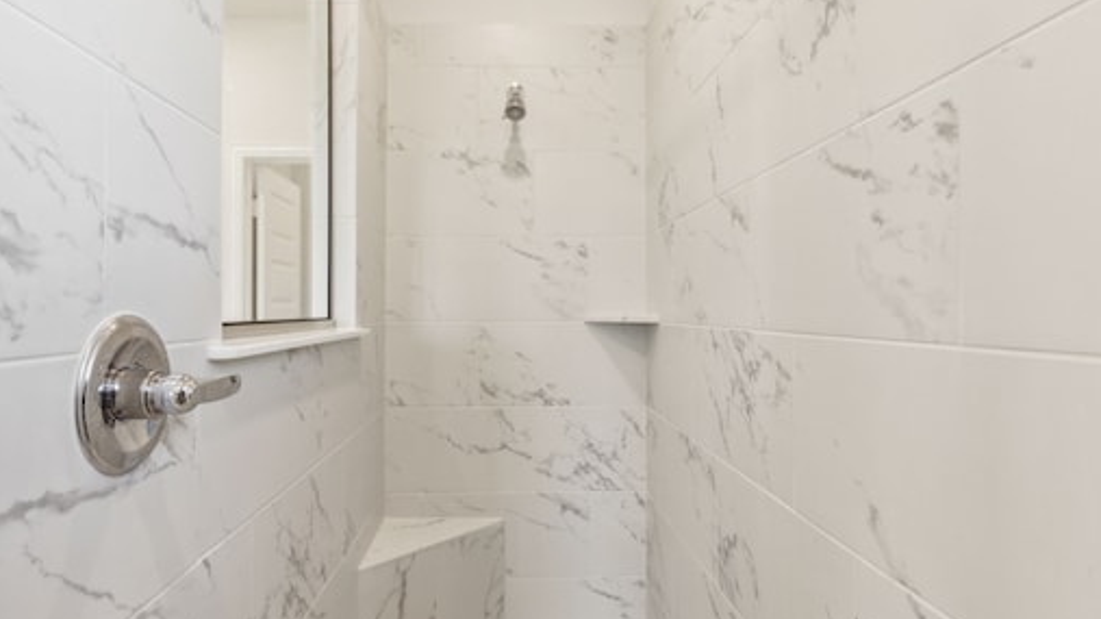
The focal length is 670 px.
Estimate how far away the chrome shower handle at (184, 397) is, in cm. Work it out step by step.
Edge pixels: (140, 388), (240, 388)
Real size ≈ 9.5 cm
Size in the image = 240 - 140 = 100 px
Distance from the camera = focal length · real size / size in the image = 670 · 9.5 / 100 = 63.6 cm
